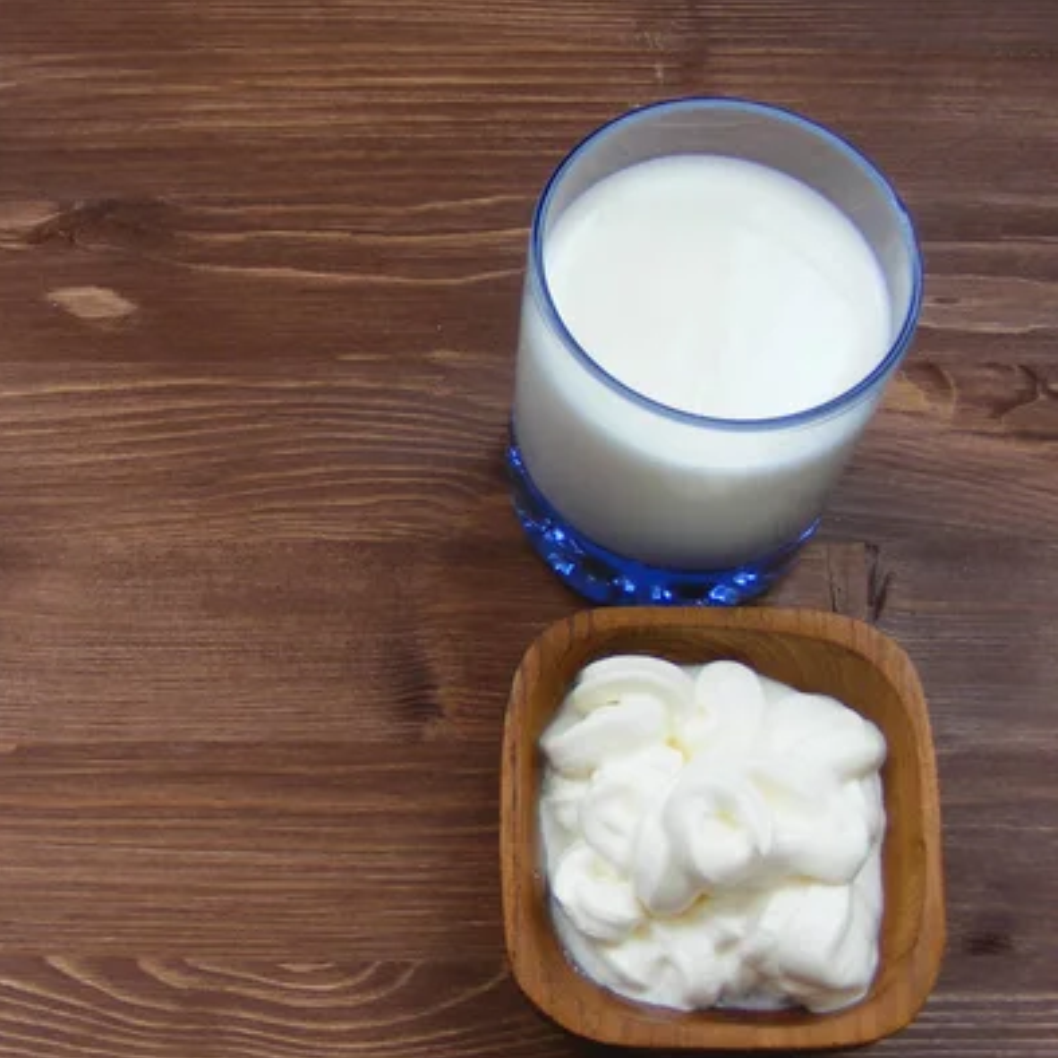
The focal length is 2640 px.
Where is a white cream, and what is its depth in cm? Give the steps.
Pixel: (712, 836)
Edges: (573, 686), (860, 997)
Apparent size = sqrt((860 - 573)^2 + (997 - 686)^2) = 423 px
Actual size: about 8.8 cm
Distance = focal length * actual size / apparent size = 2640 * 8.8 / 423 = 54.9 cm
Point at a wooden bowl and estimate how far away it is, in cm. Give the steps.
Pixel: (785, 661)
Edges: (661, 608), (806, 1048)
Apparent size = sqrt((806 - 661)^2 + (1048 - 608)^2) = 463 px
Actual size: about 9.8 cm
Distance = focal length * actual size / apparent size = 2640 * 9.8 / 463 = 55.9 cm
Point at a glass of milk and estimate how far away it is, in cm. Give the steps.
Pixel: (699, 347)
Edges: (618, 600), (780, 111)
Apparent size = sqrt((780 - 618)^2 + (600 - 111)^2) = 515 px
Actual size: about 11.1 cm
Distance = focal length * actual size / apparent size = 2640 * 11.1 / 515 = 56.9 cm
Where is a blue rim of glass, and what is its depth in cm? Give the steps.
Pixel: (796, 124)
Edges: (533, 210), (919, 312)
Apparent size = sqrt((919 - 533)^2 + (312 - 210)^2) = 399 px
Actual size: about 8.2 cm
Distance = focal length * actual size / apparent size = 2640 * 8.2 / 399 = 54.3 cm
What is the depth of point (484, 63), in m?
0.68
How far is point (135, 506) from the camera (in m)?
0.64
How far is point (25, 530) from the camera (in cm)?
64.1
